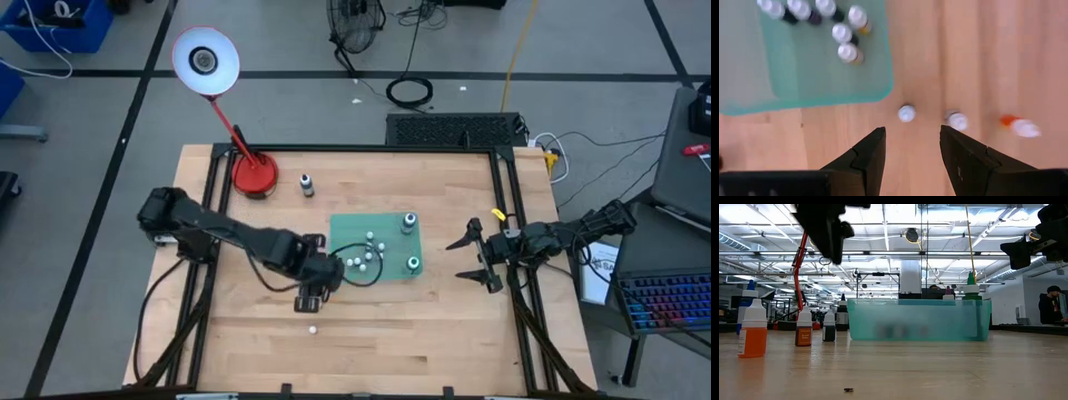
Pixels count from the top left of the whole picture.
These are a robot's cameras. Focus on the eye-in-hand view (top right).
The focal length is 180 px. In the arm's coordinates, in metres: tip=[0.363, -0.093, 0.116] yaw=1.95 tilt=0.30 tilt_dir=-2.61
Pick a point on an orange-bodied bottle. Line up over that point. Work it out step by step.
Orange-bodied bottle: pixel (1017, 125)
Where the gripper would land: (908, 113)
Gap right in the image ≈ 0.119 m
Gap up in the image ≈ -0.014 m
Image right, in the arm's axes = (cos(yaw), sin(yaw)) = (cos(1.95), sin(1.95)) = (-0.370, 0.929)
Image up, in the arm's axes = (-sin(yaw), cos(yaw)) = (-0.929, -0.370)
Move = gap right · image right + gap up · image up = 0.119 · (-0.370, 0.929) + (-0.014) · (-0.929, -0.370) = (-0.031, 0.116) m
Target = tip + move = (0.363, -0.093) + (-0.031, 0.116) = (0.332, 0.023) m
Distance to move = √((-0.031)² + 0.116²) = 0.120 m
Lined up already (within 0.02 m)? 0.120 ≥ 0.02, so no
